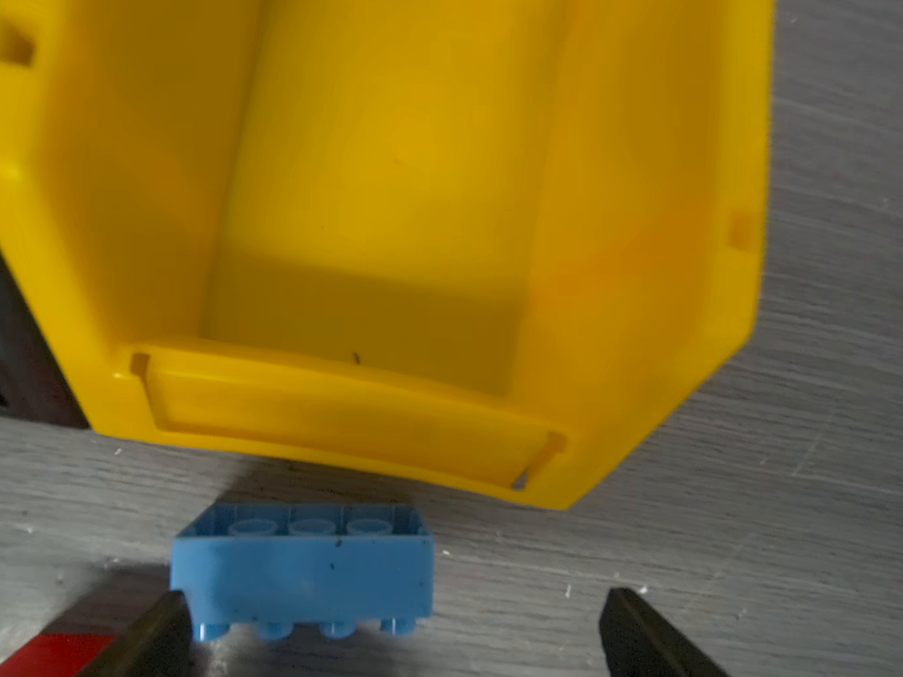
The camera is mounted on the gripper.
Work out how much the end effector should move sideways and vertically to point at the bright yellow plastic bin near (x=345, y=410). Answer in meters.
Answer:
Left 0.015 m, up 0.034 m.
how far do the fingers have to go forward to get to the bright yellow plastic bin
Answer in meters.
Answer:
0.021 m.
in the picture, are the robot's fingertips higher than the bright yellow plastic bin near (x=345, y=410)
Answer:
No.
